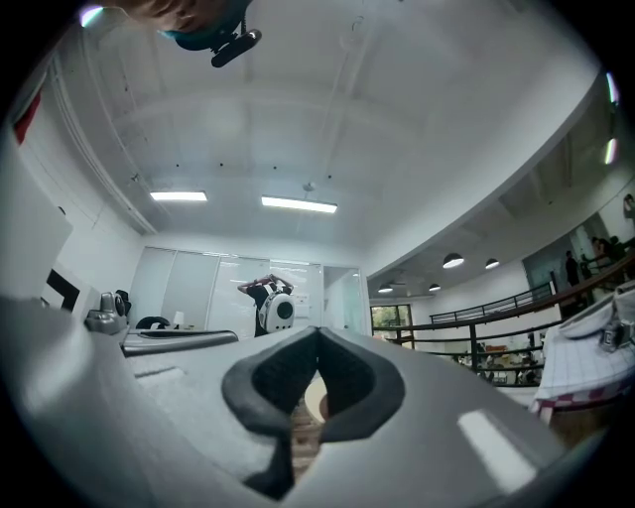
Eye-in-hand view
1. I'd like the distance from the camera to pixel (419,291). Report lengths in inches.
Approximately 235.2 in.
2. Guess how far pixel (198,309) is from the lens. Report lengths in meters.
Somewhere near 2.368 m.
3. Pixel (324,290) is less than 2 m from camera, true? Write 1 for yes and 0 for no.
0
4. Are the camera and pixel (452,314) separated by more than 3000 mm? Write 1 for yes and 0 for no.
1
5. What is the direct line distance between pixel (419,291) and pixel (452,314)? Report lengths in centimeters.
Looks like 230.4 cm.
